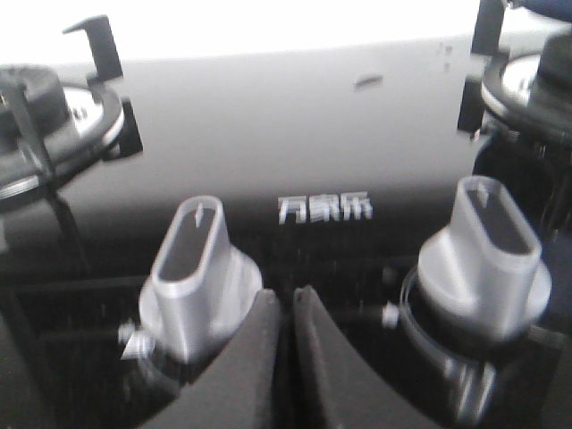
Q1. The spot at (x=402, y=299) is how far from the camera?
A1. 16.9 cm.

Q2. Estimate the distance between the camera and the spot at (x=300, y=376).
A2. 9.0 cm.

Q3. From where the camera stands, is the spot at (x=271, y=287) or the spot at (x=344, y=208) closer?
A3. The spot at (x=271, y=287).

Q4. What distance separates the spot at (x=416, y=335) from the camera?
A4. 15.6 cm.

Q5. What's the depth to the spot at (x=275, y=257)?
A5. 19.4 cm.

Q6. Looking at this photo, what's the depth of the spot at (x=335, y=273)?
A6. 18.3 cm.

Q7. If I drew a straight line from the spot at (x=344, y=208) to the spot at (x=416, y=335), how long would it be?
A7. 8.0 cm.

